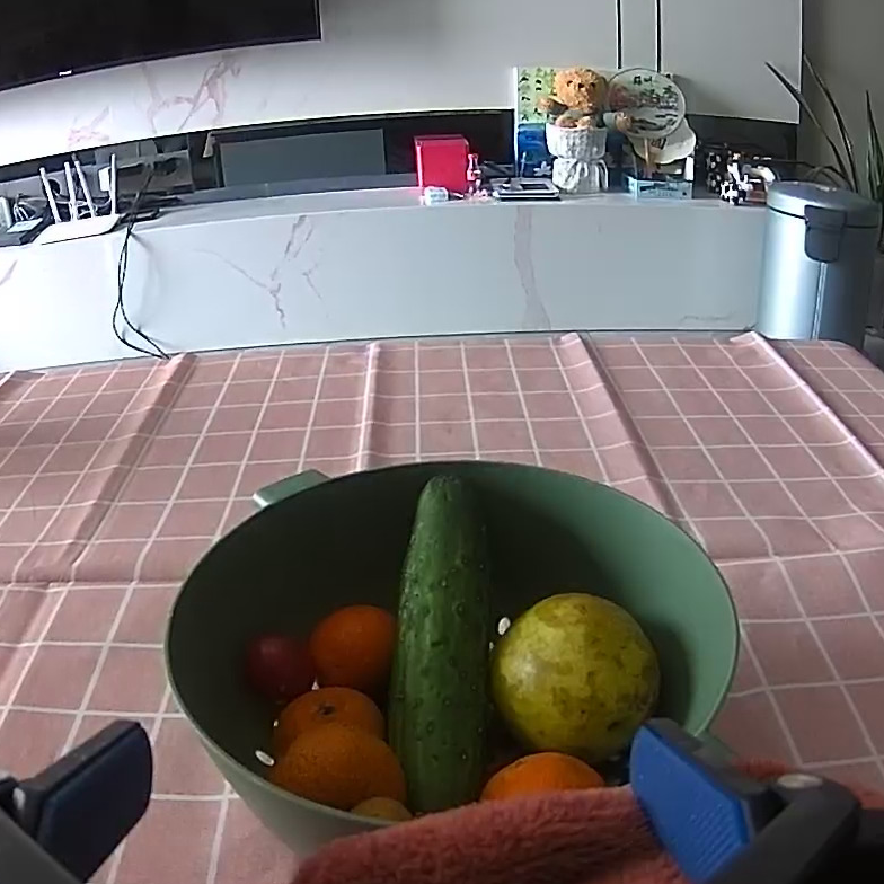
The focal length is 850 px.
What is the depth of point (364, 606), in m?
0.349
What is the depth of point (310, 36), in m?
1.639
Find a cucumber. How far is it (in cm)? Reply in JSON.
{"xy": [441, 639], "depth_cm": 31.0}
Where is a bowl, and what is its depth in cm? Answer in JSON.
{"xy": [323, 542], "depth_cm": 35.5}
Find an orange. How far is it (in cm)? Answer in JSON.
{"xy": [335, 767], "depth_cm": 26.5}
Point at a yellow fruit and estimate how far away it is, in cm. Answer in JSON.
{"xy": [573, 670], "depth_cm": 28.7}
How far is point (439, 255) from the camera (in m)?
1.779
